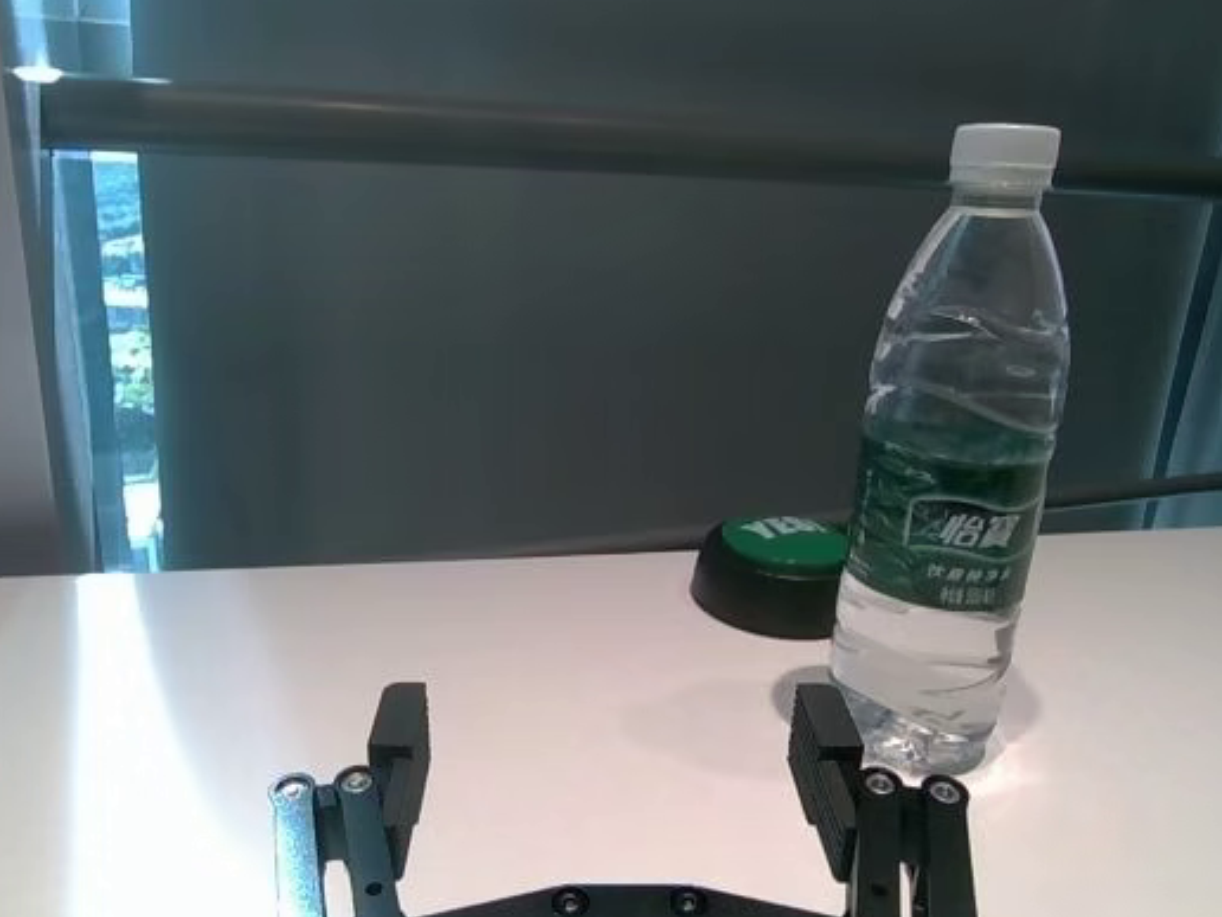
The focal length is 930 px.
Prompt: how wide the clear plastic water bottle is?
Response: 2.2 in

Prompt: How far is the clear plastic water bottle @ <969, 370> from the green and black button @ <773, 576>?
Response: 6.6 in

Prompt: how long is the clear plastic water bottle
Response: 8.6 in

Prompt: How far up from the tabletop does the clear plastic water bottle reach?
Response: 8.5 in

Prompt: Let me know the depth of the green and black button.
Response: 17.0 in

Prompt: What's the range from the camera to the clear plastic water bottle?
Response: 11.4 in

